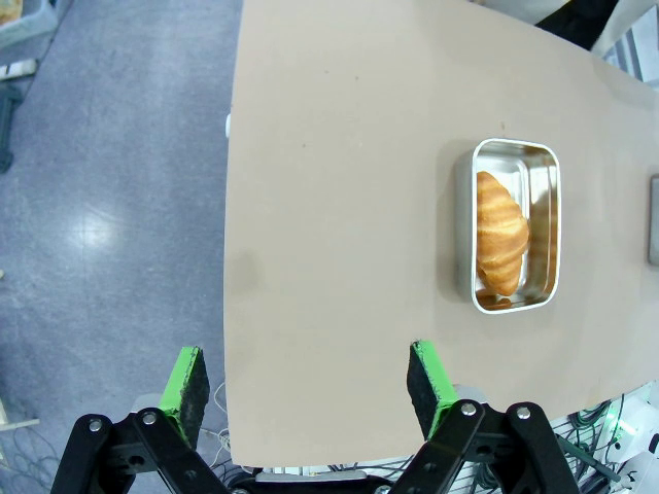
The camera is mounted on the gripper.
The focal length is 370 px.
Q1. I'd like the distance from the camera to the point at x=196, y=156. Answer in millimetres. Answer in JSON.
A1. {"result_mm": 1217}

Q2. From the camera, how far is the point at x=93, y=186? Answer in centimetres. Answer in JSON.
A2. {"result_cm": 116.8}

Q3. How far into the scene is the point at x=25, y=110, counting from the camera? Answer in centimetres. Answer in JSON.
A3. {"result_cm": 107.8}

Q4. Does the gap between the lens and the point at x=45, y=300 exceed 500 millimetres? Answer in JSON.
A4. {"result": true}

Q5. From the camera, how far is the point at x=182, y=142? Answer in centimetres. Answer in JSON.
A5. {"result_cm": 120.3}

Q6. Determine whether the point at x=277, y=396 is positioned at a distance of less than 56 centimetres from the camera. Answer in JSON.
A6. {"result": true}

